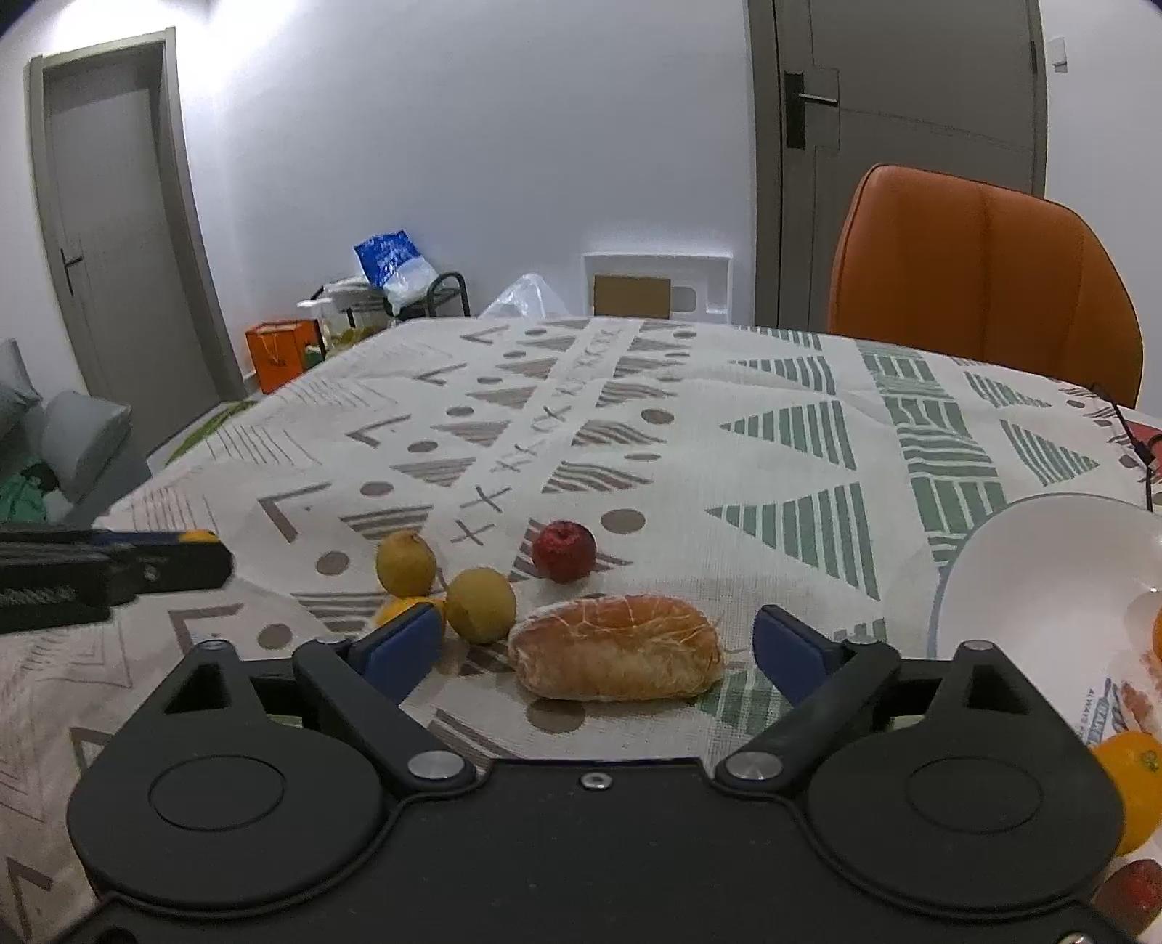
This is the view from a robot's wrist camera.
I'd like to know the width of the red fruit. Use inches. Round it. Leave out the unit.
1

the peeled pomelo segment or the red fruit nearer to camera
peeled pomelo segment

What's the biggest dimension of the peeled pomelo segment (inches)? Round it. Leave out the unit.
3

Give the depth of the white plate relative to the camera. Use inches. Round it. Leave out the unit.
6

